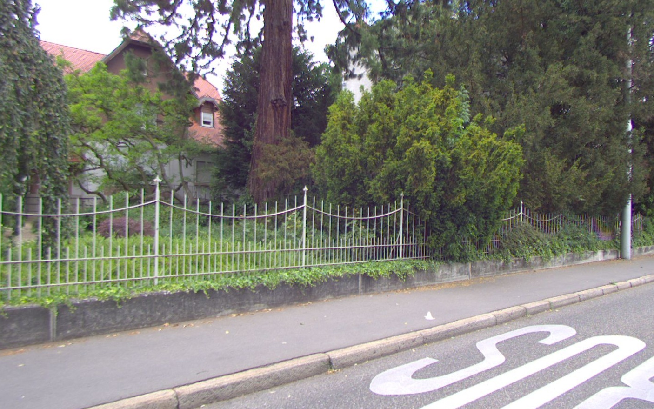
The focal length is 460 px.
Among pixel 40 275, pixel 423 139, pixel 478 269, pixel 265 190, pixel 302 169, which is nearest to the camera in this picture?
pixel 40 275

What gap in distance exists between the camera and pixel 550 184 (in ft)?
38.5

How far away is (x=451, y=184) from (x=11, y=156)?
24.2ft

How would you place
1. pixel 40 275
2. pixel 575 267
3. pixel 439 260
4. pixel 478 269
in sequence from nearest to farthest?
pixel 40 275 < pixel 439 260 < pixel 478 269 < pixel 575 267

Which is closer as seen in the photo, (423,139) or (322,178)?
(423,139)

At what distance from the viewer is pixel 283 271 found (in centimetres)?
675

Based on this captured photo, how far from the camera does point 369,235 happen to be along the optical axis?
28.1 feet

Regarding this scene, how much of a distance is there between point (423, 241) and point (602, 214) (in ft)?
30.4

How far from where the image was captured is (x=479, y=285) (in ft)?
28.6

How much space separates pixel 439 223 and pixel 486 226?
1758 millimetres

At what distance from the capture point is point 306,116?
2371cm

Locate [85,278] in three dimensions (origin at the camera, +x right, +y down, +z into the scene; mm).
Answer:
(-3110, 915, 5981)

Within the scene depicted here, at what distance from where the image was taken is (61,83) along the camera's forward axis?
6.76 m

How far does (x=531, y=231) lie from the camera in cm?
1140

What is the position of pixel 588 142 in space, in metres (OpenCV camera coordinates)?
(8.52, -1.95, 14.93)

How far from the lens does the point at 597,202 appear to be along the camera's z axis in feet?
43.6

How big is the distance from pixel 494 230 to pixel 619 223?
7966 mm

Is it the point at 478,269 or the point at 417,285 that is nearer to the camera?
the point at 417,285

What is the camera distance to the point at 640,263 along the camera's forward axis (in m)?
13.6

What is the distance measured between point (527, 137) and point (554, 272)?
3.15 metres

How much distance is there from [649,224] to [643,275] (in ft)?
26.3

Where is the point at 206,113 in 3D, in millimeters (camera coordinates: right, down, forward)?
(-8435, -6141, 32535)

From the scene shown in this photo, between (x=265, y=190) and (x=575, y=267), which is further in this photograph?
(x=265, y=190)
